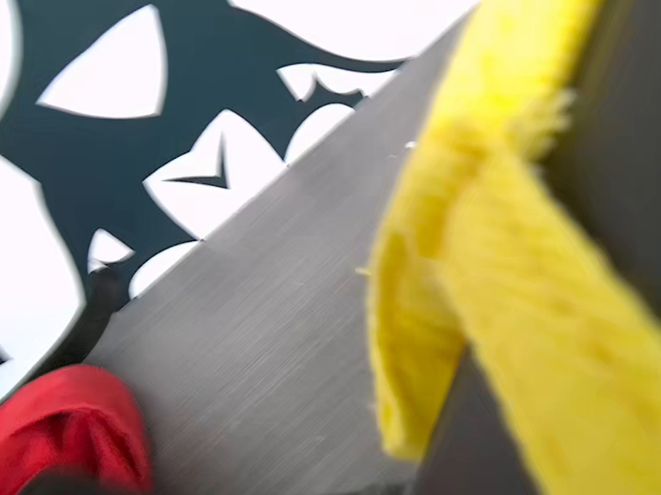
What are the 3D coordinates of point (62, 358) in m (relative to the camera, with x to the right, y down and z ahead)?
(-0.265, 0.108, 0.460)

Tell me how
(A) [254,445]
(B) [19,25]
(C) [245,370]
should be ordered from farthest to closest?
(B) [19,25], (C) [245,370], (A) [254,445]

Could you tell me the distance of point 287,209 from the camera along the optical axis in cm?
42.1

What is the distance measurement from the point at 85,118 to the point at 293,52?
194 millimetres

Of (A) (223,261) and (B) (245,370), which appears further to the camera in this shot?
(A) (223,261)

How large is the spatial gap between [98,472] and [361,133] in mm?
338

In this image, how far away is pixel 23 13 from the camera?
357 millimetres

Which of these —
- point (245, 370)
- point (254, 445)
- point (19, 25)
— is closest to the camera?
point (254, 445)

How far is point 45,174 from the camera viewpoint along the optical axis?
0.410 metres

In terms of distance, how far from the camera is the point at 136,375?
0.395 meters

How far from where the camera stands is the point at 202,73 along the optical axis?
1.370 ft

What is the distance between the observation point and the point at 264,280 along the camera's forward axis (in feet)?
1.239

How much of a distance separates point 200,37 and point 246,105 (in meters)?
0.066

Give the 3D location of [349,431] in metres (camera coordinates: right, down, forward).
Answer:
(0.014, 0.107, 0.255)

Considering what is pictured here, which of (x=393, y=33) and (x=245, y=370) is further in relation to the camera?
(x=393, y=33)

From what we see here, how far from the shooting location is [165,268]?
487mm

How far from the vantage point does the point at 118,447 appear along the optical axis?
0.302 m

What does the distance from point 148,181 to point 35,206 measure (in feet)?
0.307

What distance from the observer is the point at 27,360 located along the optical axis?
47.9cm

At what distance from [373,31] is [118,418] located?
405 millimetres

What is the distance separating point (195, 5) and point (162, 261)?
9.27 inches

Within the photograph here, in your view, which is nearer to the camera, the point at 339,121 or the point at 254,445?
the point at 254,445

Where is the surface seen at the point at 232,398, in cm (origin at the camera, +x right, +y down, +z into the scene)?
(-7.1, 10.6, 32.0)
